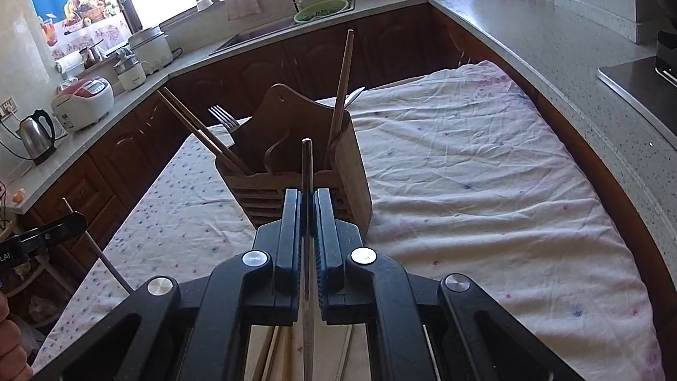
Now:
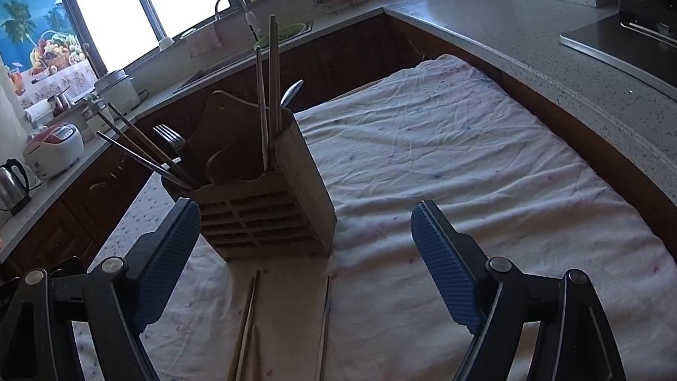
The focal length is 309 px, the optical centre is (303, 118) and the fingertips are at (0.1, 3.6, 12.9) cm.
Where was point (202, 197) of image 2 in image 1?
[254, 183]
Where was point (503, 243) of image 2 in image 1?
[515, 260]
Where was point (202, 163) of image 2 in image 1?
[260, 152]
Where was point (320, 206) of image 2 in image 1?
[362, 201]
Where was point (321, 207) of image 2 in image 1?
[362, 203]
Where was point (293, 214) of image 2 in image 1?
[340, 208]
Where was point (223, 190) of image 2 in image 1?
[278, 179]
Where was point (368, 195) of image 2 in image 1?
[403, 194]
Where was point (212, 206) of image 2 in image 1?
[262, 192]
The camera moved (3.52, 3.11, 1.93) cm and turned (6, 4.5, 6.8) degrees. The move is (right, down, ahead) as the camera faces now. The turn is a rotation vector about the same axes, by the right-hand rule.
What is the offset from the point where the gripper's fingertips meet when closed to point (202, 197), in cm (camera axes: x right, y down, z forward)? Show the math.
In image 1: (254, 183)
Lens distortion: too large to triangulate
Depth by eye ≈ 29.4 cm
Right of the camera ≈ -10.2 cm
Down from the camera ≈ 8.1 cm
Offset = (right, down, depth) - fingertips = (-10.2, 8.1, 29.4) - (0.1, 3.6, 12.9) = (-10.3, 4.5, 16.5) cm
Between the fingers? no
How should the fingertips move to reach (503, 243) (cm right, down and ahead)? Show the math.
In image 1: (515, 260)
Lens distortion: too large to triangulate
Depth by eye ≈ 21.0 cm
Right of the camera ≈ 17.4 cm
Down from the camera ≈ 10.9 cm
Offset = (right, down, depth) - fingertips = (17.4, 10.9, 21.0) - (0.1, 3.6, 12.9) = (17.3, 7.3, 8.1) cm
Between the fingers? no
